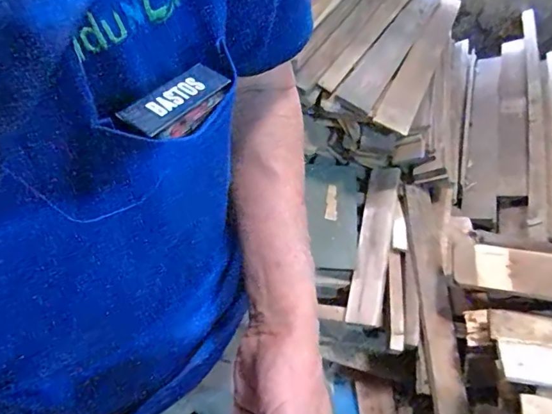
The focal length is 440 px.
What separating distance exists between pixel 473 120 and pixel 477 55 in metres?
0.442

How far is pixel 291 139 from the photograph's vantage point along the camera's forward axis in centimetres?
39.2

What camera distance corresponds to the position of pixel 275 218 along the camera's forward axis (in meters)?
0.358

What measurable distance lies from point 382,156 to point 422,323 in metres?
0.462

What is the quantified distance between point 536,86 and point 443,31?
0.397m

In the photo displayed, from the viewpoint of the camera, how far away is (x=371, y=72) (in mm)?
1247

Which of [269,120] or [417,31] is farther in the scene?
[417,31]

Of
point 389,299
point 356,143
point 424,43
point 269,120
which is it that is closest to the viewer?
point 269,120

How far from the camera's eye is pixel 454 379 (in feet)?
3.286

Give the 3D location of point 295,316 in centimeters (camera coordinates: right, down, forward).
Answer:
(1.4, 7.8, 31.2)

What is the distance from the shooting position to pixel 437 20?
1656 mm

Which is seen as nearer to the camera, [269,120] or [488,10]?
[269,120]

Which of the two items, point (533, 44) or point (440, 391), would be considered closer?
point (440, 391)

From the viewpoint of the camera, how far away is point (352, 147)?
124.8cm

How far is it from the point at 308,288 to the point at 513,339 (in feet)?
2.511

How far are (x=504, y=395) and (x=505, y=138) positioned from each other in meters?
0.971

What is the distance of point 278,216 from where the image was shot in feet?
1.175

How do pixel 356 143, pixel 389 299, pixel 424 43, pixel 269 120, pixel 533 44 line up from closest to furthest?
pixel 269 120, pixel 389 299, pixel 356 143, pixel 424 43, pixel 533 44

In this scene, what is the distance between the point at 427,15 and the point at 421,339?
4.015 ft

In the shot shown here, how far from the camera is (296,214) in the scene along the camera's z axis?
1.188 feet

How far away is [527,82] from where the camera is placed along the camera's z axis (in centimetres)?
163.2

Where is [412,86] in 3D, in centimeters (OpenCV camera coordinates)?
(39.0, -34.2, 124.6)

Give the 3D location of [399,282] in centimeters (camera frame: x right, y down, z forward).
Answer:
(31.8, 19.5, 112.4)
